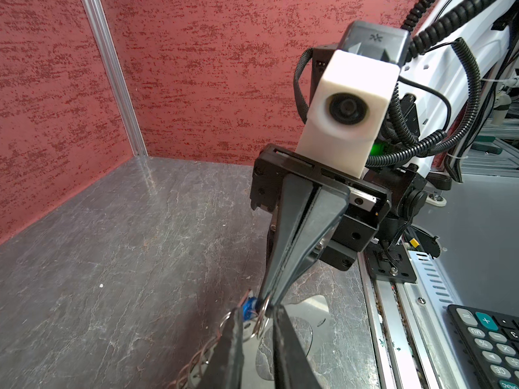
Operator: I'd like the distance from the camera to the black calculator.
Robot: 10.3 inches.
Operator: Gripper-to-black calculator alignment offset, please.
Robot: Right by 11.7 inches, then down by 7.2 inches.
